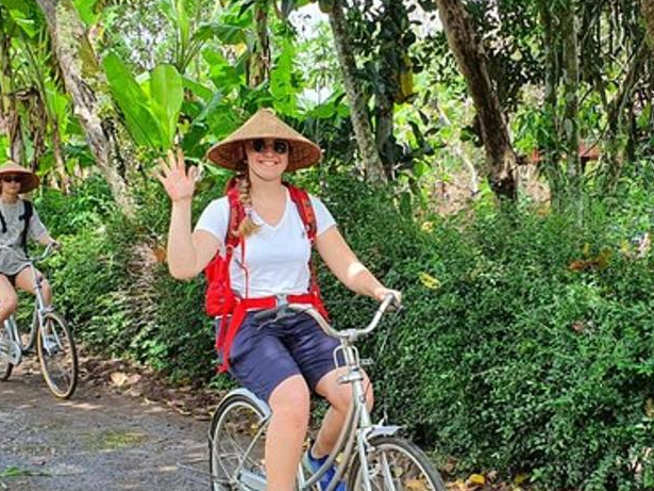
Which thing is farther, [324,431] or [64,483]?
[64,483]

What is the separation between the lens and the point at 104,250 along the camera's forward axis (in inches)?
334

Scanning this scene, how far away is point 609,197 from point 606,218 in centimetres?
28

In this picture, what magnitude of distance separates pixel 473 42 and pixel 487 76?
10.6 inches

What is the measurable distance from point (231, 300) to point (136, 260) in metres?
4.41

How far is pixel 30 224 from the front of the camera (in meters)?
7.87

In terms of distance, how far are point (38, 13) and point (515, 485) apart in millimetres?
7503

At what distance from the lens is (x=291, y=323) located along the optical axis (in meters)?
3.85

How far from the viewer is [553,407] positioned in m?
4.47

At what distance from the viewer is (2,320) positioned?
792 centimetres

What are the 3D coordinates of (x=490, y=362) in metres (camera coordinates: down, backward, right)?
(0.61, -4.91, 0.86)

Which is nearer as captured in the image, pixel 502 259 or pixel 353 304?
pixel 502 259

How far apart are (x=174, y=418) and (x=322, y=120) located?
280 cm

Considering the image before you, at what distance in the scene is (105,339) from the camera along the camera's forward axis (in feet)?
28.3

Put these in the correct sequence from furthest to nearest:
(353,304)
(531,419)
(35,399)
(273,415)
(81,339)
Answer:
1. (81,339)
2. (35,399)
3. (353,304)
4. (531,419)
5. (273,415)

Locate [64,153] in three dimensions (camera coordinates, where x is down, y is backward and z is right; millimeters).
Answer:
(-1090, -11308, -3148)

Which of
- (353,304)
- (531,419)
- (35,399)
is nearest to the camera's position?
(531,419)

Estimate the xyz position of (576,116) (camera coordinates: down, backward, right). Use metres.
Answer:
(-0.98, -7.26, 1.91)

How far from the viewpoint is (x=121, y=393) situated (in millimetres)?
7649

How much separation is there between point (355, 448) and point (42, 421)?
3.98m

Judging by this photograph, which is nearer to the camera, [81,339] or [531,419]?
[531,419]

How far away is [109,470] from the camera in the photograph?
5529 mm

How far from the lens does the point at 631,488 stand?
4.29 meters
